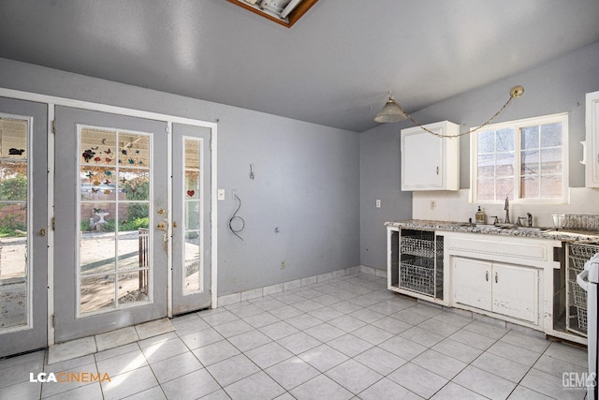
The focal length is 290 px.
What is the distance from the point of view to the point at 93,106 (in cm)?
273

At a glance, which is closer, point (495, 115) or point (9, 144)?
point (9, 144)

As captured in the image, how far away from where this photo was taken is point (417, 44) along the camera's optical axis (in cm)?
269

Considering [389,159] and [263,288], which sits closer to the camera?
[263,288]

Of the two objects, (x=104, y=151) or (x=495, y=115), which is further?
(x=495, y=115)

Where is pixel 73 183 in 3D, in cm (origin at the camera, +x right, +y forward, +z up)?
(-207, 266, 15)

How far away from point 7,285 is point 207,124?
2.32m

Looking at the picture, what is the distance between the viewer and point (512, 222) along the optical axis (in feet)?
11.2

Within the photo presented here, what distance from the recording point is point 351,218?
16.5ft

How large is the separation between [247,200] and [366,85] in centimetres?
200

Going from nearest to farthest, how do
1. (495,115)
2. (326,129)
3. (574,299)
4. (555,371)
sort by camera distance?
(555,371) < (574,299) < (495,115) < (326,129)

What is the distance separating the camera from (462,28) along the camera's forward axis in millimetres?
2512

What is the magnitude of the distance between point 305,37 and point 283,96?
42.4 inches

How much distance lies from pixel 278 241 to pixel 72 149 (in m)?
2.51

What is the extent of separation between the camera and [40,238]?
252 centimetres

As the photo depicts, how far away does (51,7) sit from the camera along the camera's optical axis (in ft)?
6.23

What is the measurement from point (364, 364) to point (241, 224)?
2131mm

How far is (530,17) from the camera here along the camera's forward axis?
2438mm

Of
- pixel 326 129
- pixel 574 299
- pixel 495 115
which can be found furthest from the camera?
pixel 326 129

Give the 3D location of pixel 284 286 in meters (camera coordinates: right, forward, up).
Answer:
(-0.22, 4.13, -1.23)

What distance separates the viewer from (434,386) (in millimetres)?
2045

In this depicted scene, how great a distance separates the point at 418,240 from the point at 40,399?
148 inches

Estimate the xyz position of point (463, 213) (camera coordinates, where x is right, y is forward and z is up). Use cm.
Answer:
(216, 382, -17)
